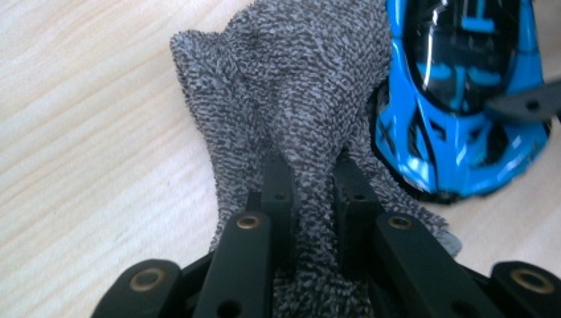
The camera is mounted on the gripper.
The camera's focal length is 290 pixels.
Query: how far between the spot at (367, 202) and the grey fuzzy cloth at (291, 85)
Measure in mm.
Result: About 41 millimetres
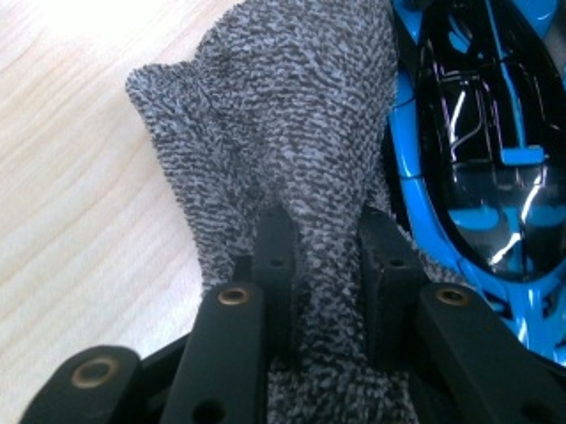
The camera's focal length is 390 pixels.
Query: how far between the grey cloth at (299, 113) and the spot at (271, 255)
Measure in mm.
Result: About 31 millimetres
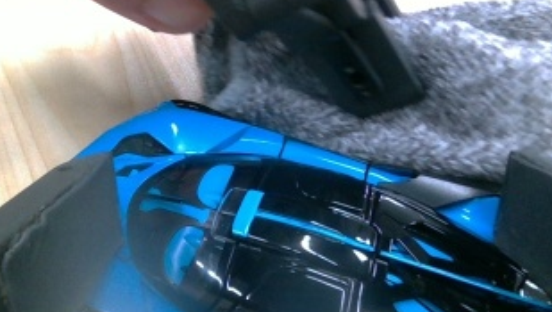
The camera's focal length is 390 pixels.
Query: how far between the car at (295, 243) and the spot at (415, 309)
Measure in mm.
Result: About 29 millimetres
